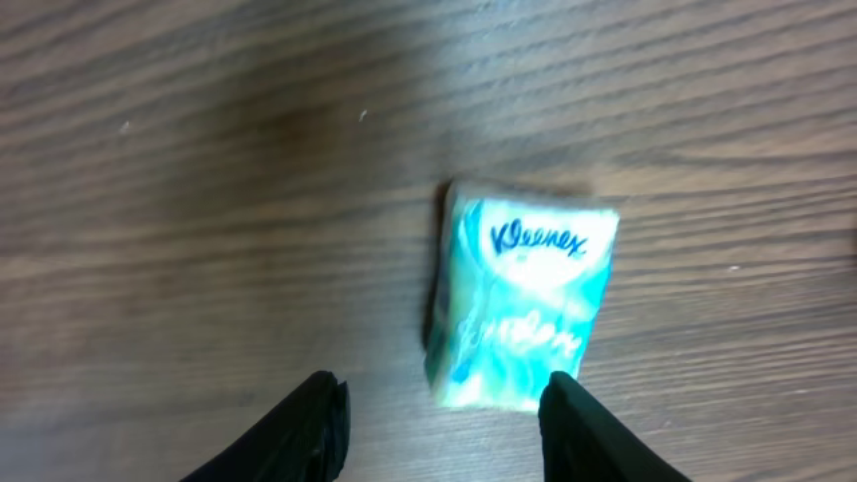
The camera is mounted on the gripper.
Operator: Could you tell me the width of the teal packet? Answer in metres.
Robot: Just about 0.050 m.
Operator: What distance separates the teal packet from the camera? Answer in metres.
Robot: 0.125 m, roughly.
